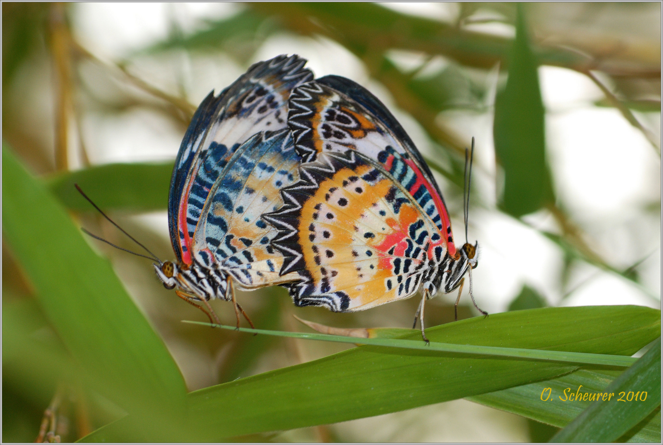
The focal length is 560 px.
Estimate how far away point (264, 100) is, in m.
0.124
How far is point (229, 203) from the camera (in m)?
0.122
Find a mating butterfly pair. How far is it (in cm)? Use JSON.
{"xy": [306, 198], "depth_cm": 11.9}
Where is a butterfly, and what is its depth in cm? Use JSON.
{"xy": [233, 188], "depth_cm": 12.2}
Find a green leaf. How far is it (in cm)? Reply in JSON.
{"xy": [412, 373], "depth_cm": 9.2}
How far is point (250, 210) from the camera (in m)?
0.122
